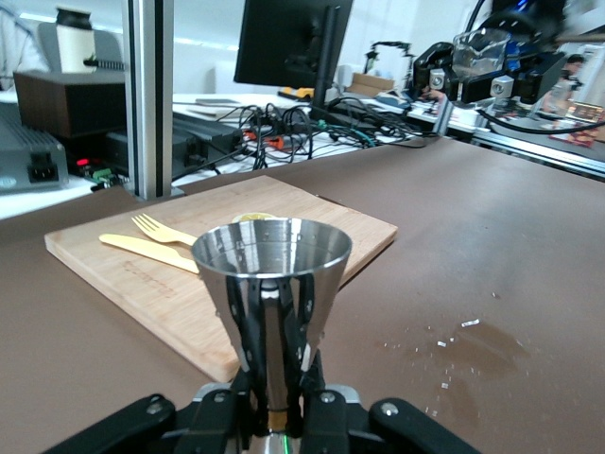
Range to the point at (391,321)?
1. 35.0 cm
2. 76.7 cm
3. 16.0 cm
1
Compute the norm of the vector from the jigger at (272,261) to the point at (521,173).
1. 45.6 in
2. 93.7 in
1
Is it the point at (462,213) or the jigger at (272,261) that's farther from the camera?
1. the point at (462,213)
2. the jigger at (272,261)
1
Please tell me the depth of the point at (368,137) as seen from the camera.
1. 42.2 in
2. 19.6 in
1
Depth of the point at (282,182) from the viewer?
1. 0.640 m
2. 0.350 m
1
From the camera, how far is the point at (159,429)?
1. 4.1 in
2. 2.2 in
1
